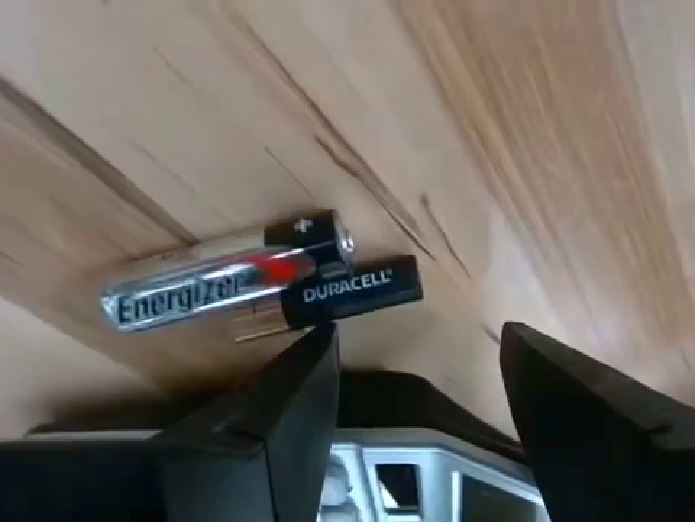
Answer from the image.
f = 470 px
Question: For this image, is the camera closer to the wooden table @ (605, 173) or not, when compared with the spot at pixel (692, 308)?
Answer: yes

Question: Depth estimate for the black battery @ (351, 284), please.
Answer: roughly 10.5 cm

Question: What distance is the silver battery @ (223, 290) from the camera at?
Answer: roughly 10.2 cm

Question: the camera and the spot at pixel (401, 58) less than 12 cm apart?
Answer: yes

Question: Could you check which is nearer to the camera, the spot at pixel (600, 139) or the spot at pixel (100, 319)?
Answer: the spot at pixel (600, 139)

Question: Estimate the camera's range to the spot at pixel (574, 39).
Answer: roughly 8.1 cm

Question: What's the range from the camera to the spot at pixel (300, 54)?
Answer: roughly 8.1 cm

